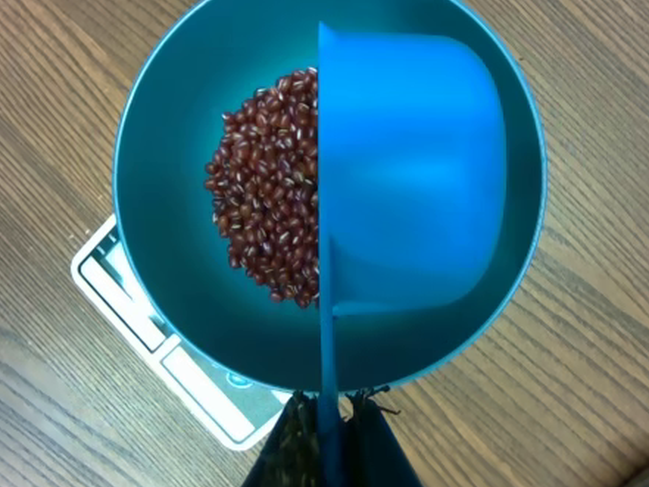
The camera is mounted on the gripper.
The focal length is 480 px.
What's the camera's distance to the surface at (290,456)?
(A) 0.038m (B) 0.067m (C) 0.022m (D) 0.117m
B
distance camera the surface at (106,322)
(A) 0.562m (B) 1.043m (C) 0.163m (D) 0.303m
D
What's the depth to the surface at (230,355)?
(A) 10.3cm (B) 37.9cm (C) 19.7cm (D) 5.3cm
C
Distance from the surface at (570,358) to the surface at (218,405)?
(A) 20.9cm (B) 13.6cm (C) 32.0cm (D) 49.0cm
A
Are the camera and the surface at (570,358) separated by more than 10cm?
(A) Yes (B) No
A
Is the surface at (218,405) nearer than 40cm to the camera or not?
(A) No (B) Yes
B
